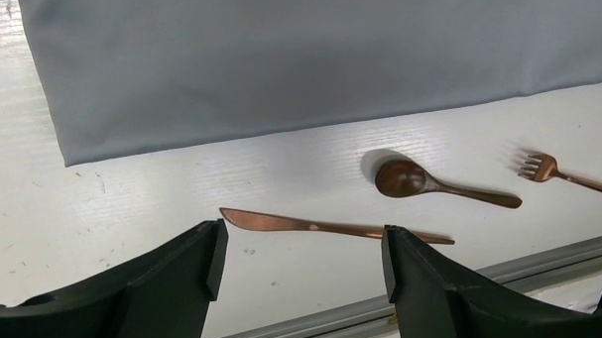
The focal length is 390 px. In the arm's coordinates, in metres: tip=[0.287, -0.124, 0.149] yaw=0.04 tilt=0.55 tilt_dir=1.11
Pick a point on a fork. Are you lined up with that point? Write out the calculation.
Fork: at (541, 168)
Where the gripper would land: (254, 137)
Gap right in the picture ~ 0.254 m
Gap up in the picture ~ -0.046 m
Picture right, in the arm's axes = (cos(yaw), sin(yaw)) = (cos(0.04), sin(0.04)) = (0.999, 0.040)
Picture up, in the arm's axes = (-sin(yaw), cos(yaw)) = (-0.040, 0.999)
Move = gap right * picture right + gap up * picture up = 0.254 * (0.999, 0.040) + (-0.046) * (-0.040, 0.999) = (0.256, -0.036) m
New position = tip + move = (0.287, -0.124) + (0.256, -0.036) = (0.543, -0.160) m
Length of the move = sqrt(0.256**2 + (-0.036)**2) = 0.259 m
Lined up (within 0.02 m)? 0.259 >= 0.02, so no
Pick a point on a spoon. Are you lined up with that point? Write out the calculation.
Spoon: at (400, 179)
Where the gripper would land: (254, 137)
Gap right in the picture ~ 0.108 m
Gap up in the picture ~ -0.038 m
Picture right, in the arm's axes = (cos(yaw), sin(yaw)) = (cos(0.04), sin(0.04)) = (0.999, 0.040)
Picture up, in the arm's axes = (-sin(yaw), cos(yaw)) = (-0.040, 0.999)
Move = gap right * picture right + gap up * picture up = 0.108 * (0.999, 0.040) + (-0.038) * (-0.040, 0.999) = (0.109, -0.034) m
New position = tip + move = (0.287, -0.124) + (0.109, -0.034) = (0.396, -0.158) m
Length of the move = sqrt(0.109**2 + (-0.034)**2) = 0.114 m
Lined up (within 0.02 m)? 0.114 >= 0.02, so no
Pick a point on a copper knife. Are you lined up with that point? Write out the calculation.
Copper knife: at (248, 220)
Where the gripper would land: (254, 137)
Gap right in the picture ~ -0.009 m
Gap up in the picture ~ -0.066 m
Picture right, in the arm's axes = (cos(yaw), sin(yaw)) = (cos(0.04), sin(0.04)) = (0.999, 0.040)
Picture up, in the arm's axes = (-sin(yaw), cos(yaw)) = (-0.040, 0.999)
Move = gap right * picture right + gap up * picture up = -0.009 * (0.999, 0.040) + (-0.066) * (-0.040, 0.999) = (-0.006, -0.066) m
New position = tip + move = (0.287, -0.124) + (-0.006, -0.066) = (0.281, -0.190) m
Length of the move = sqrt((-0.006)**2 + (-0.066)**2) = 0.066 m
Lined up (within 0.02 m)? 0.066 >= 0.02, so no
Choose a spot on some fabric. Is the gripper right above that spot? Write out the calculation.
Fabric: at (166, 49)
Where the gripper would land: (254, 137)
Gap right in the picture ~ -0.050 m
Gap up in the picture ~ 0.060 m
Picture right, in the arm's axes = (cos(yaw), sin(yaw)) = (cos(0.04), sin(0.04)) = (0.999, 0.040)
Picture up, in the arm's axes = (-sin(yaw), cos(yaw)) = (-0.040, 0.999)
Move = gap right * picture right + gap up * picture up = -0.050 * (0.999, 0.040) + 0.060 * (-0.040, 0.999) = (-0.052, 0.058) m
New position = tip + move = (0.287, -0.124) + (-0.052, 0.058) = (0.235, -0.066) m
Length of the move = sqrt((-0.052)**2 + 0.058**2) = 0.078 m
Lined up (within 0.02 m)? 0.078 >= 0.02, so no
